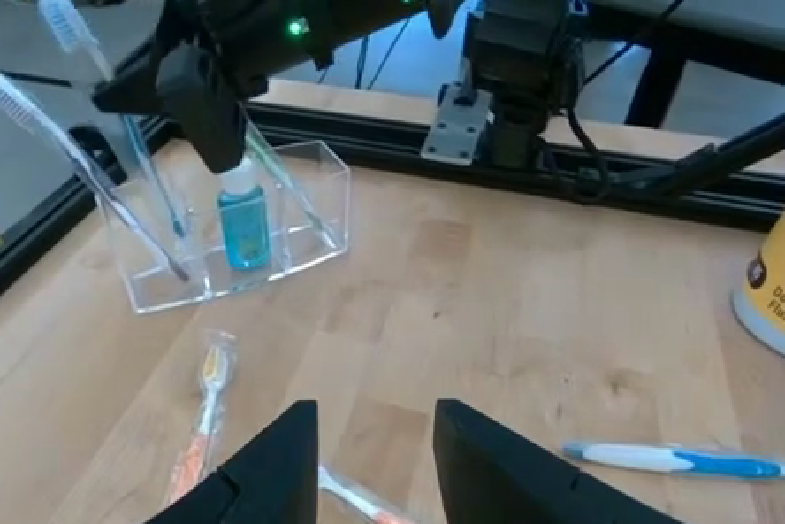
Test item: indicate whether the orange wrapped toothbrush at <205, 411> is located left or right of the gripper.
Left
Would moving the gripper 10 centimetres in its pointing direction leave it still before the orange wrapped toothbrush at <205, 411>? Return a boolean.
True
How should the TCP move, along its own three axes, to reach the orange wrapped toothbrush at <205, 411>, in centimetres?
Left: 8.4 centimetres, down: 12.8 centimetres, forward: 23.2 centimetres
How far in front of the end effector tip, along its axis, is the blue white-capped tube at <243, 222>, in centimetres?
33.0 centimetres
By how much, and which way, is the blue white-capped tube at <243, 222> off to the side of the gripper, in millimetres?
Left: 68 millimetres
